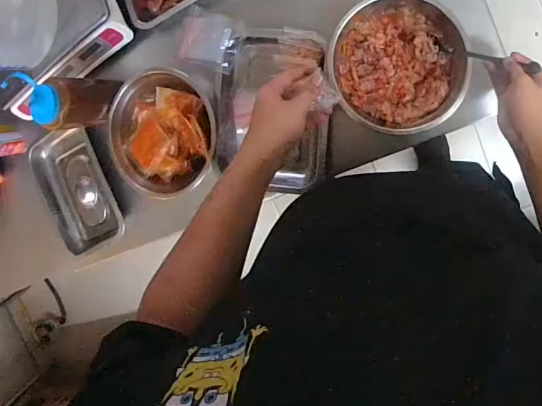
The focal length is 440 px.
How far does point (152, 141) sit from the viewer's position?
75.3 centimetres

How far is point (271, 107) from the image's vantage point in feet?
1.805

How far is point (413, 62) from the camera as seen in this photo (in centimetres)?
61.6

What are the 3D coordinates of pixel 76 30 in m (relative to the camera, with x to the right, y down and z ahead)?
(-0.379, -0.292, 0.714)

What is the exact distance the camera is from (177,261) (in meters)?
0.498

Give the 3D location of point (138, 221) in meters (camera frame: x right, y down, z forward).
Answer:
(-0.260, 0.041, 0.830)

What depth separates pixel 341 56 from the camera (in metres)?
0.641

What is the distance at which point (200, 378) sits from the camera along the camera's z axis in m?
0.268

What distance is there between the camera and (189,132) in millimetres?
719

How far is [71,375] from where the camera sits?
169.3 centimetres

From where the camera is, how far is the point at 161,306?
0.488m
